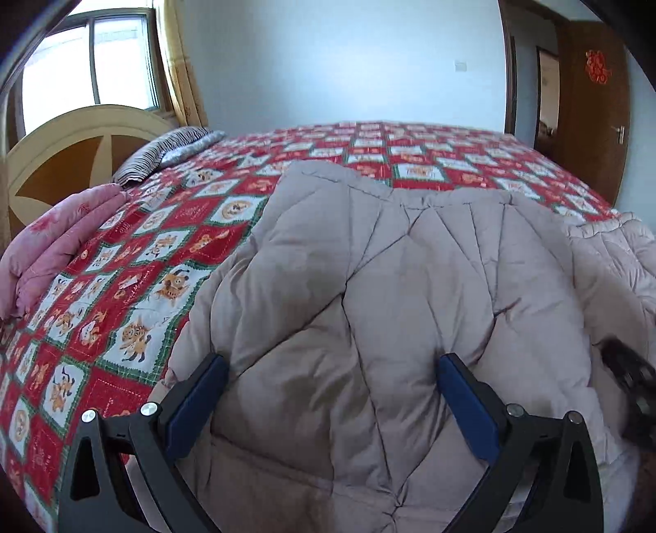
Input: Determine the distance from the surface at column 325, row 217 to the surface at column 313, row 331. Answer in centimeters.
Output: 7.2
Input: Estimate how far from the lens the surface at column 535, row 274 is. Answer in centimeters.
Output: 10.9
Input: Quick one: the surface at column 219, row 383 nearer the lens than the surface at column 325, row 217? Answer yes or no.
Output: yes
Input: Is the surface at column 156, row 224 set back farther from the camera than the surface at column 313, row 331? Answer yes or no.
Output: yes
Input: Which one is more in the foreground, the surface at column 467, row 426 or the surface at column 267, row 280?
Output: surface at column 467, row 426
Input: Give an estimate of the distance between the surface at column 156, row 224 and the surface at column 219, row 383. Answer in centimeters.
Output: 41.9
